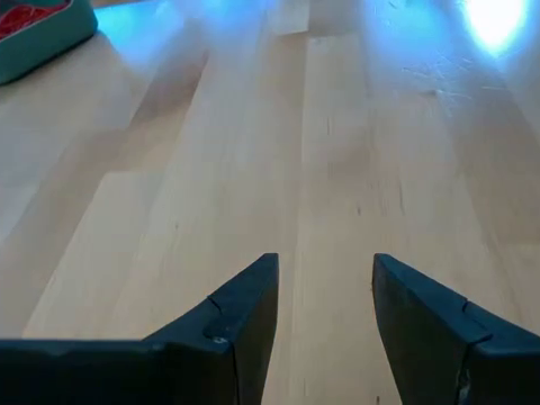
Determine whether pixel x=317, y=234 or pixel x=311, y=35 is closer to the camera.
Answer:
pixel x=317, y=234
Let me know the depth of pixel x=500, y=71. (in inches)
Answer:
9.6 inches
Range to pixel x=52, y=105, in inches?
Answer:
13.3 inches
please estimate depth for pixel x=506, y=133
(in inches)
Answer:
8.1 inches
